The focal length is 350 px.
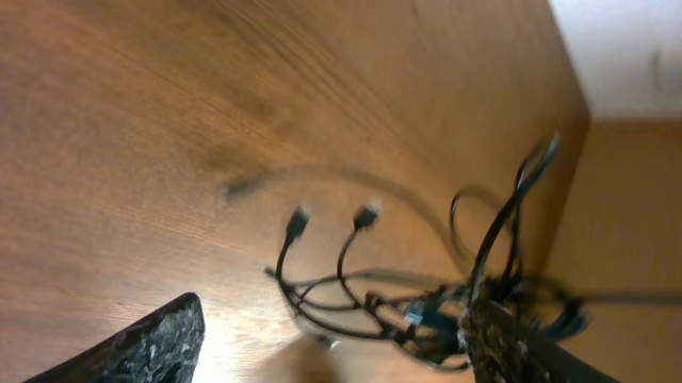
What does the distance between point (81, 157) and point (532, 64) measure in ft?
2.27

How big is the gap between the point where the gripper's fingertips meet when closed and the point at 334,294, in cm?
31.7

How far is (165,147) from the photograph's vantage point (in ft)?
0.86

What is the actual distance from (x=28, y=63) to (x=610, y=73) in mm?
959

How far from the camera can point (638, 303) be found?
2.329ft

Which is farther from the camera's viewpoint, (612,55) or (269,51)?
(612,55)

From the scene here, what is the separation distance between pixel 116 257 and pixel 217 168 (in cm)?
10.0

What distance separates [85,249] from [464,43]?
496 mm

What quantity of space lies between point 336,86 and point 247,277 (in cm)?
20.8

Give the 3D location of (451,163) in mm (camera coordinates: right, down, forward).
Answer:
(161, -43, 510)

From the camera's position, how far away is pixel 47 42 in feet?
0.69

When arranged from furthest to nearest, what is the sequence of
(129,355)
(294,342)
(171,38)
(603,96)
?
(603,96) > (294,342) > (171,38) > (129,355)

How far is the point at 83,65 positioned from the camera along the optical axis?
22.4 cm

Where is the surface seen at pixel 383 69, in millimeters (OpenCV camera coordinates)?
(47, -140, 394)

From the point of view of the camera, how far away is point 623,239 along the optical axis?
30.15 inches

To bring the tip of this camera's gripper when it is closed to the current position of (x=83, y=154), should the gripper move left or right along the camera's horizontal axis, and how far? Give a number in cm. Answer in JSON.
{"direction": "left", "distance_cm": 17.3}

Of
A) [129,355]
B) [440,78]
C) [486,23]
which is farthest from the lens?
[486,23]

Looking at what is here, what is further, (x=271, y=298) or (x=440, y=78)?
(x=440, y=78)

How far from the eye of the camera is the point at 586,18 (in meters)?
0.64

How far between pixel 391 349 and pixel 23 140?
18.25 inches

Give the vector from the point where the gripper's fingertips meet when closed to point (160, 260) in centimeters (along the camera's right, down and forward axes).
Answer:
(-14.3, 2.0, 17.8)

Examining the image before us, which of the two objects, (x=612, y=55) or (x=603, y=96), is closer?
(x=612, y=55)

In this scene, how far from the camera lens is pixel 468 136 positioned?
0.53m

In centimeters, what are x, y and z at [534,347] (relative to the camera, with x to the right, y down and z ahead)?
(3.8, 3.1, 6.8)

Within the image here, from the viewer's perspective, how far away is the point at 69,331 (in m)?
0.24

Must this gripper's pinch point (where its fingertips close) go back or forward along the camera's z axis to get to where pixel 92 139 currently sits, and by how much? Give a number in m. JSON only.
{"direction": "forward", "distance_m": 0.138}

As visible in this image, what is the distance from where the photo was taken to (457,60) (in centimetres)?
48.2
